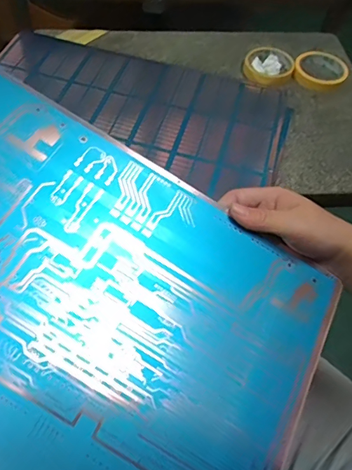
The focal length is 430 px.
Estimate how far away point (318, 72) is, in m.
0.81
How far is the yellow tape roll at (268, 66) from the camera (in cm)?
80.7
